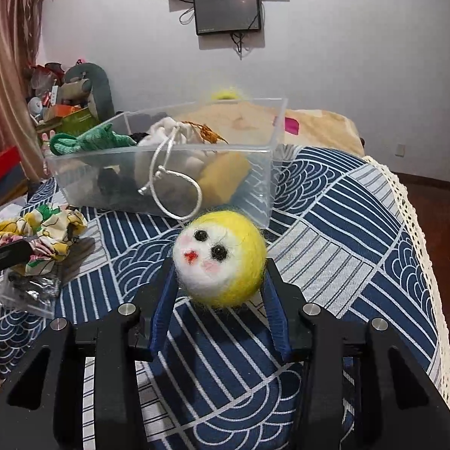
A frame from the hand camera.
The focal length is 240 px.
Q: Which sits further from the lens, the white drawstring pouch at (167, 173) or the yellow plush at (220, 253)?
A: white drawstring pouch
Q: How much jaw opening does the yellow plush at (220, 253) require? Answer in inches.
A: 1.7
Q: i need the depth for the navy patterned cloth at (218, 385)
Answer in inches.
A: 3.9
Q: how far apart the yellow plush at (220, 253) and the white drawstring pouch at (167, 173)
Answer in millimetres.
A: 83
